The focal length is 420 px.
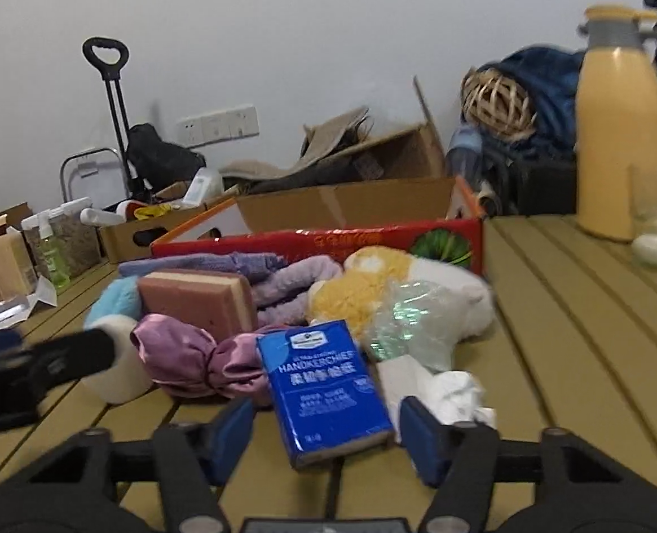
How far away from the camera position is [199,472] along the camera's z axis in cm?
7.1

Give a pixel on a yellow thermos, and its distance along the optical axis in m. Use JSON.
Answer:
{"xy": [618, 125], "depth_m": 0.389}

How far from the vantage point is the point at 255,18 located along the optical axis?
40.56 inches

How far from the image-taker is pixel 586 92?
0.422m

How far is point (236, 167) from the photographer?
2.667 ft

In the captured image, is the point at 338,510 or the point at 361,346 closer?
the point at 338,510

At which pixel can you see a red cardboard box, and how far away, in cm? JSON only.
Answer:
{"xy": [326, 240], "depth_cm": 36.3}

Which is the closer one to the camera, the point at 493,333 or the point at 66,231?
the point at 493,333

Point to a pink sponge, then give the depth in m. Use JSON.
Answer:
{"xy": [198, 296], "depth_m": 0.272}

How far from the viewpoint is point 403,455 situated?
194mm

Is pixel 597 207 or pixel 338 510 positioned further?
pixel 597 207

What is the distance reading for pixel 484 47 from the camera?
3.205 ft

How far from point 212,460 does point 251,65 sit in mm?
1188

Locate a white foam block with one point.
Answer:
(119, 362)

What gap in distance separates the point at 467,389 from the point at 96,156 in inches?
54.69

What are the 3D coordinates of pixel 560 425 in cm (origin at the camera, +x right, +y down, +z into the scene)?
(12.7, 8.3, 19.1)

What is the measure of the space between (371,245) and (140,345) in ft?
0.668

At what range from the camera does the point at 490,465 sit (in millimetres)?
73

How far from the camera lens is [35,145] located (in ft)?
3.978

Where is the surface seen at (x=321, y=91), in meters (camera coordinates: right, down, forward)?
(-0.020, -0.483, 1.087)

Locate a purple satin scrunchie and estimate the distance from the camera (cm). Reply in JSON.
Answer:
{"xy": [189, 345], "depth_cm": 24.4}

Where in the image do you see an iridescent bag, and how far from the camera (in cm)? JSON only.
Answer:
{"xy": [405, 321], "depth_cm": 23.2}

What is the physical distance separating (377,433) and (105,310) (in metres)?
0.214
